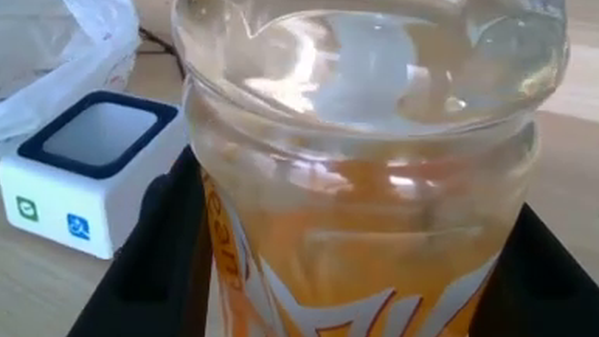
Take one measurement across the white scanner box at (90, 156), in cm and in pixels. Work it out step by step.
Real size ≈ 13.0 cm
Edges: (41, 235), (129, 96)
Apparent size = sqrt((129 - 41)^2 + (235 - 96)^2) = 165 px
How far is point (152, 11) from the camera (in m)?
0.738
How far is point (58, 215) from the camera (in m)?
0.369
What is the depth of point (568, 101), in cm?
54.4
